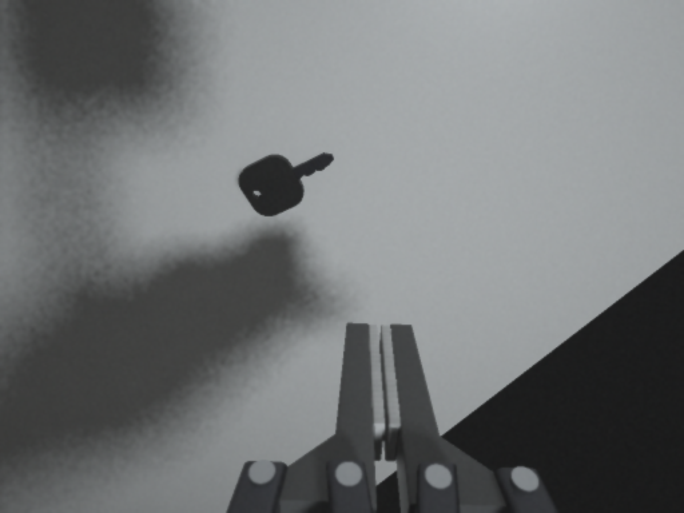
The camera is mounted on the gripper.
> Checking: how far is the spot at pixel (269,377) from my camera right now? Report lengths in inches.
approximately 11.5 in
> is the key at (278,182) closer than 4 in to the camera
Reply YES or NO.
NO
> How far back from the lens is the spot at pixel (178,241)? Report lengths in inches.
approximately 9.5 in
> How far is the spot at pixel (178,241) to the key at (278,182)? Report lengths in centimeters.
approximately 6.3 cm
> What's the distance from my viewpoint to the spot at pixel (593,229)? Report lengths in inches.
approximately 9.2 in
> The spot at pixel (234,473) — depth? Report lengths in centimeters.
approximately 34.3 cm
